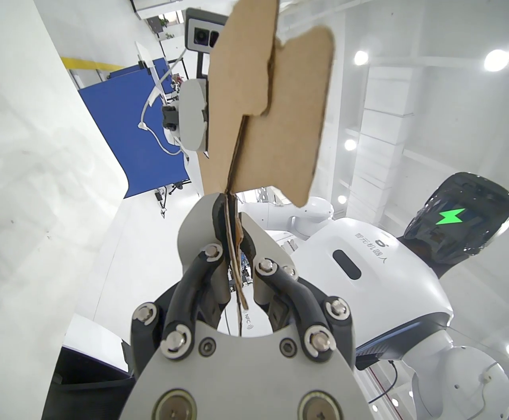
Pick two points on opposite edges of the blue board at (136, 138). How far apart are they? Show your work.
Physical size ≈ 58.9 cm
Edge pixels: (113, 78), (156, 187)
Size in pixels = sqrt((156 - 113)^2 + (187 - 78)^2) = 117 px
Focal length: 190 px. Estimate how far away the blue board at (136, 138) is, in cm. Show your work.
Depth = focal length * physical size / size in pixels = 190 * 58.9 / 117 = 95.6 cm
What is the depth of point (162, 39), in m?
5.255
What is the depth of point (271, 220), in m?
0.612
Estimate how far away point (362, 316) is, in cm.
31.5
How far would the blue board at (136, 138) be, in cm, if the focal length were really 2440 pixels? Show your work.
Depth = focal length * physical size / size in pixels = 2440 * 58.9 / 117 = 1228.3 cm
